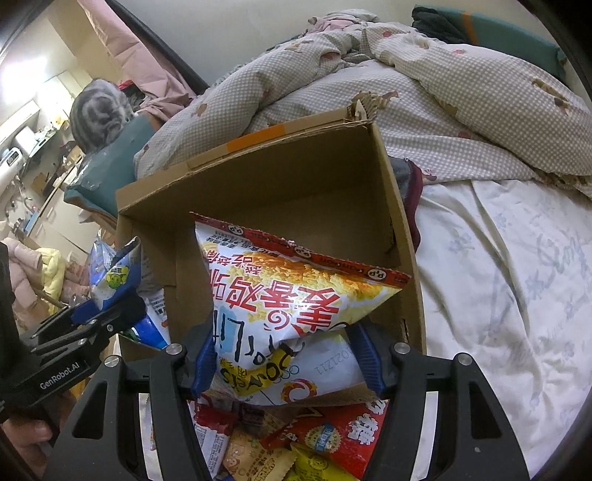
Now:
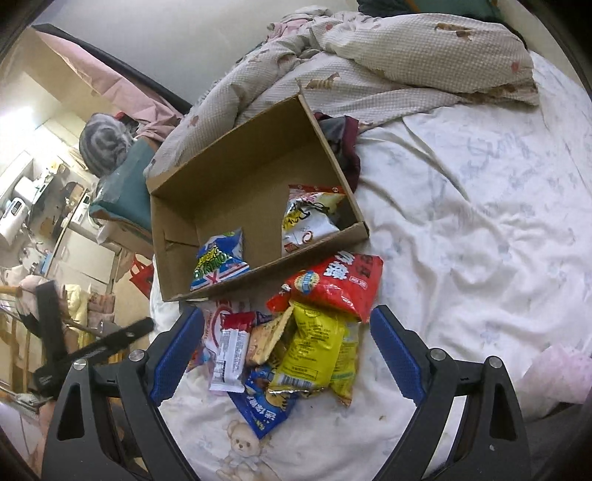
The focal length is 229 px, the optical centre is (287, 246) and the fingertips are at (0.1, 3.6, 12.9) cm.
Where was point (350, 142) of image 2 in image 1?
[414, 205]
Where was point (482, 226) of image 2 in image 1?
[529, 370]
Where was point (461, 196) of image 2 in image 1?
[523, 328]
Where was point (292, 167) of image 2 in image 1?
[325, 217]
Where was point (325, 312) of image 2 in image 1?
[334, 465]
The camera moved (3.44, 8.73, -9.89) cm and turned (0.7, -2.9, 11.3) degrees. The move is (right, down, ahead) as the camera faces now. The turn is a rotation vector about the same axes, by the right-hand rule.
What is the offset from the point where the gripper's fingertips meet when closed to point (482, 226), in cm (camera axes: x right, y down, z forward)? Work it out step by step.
Match in image 1: (529, 370)
Lens distortion: too large to triangulate
Estimated depth ~ 17.2 cm
Right of the camera ~ 20.3 cm
Down from the camera ~ -2.1 cm
From the fingertips = (right, down, depth) - fingertips = (20.3, -2.1, 17.2) - (0.1, 3.6, 12.9) = (20.2, -5.7, 4.3) cm
Is that point where the fingertips would close? no
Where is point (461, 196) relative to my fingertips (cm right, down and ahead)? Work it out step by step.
Match in image 1: (523, 328)
Lens distortion: too large to triangulate
Estimated depth ~ 19.4 cm
Right of the camera ~ 19.4 cm
Down from the camera ~ -5.5 cm
From the fingertips = (right, down, depth) - fingertips = (19.4, -5.5, 19.4) - (0.1, 3.6, 12.9) = (19.3, -9.1, 6.5) cm
Is that point where the fingertips would close? no
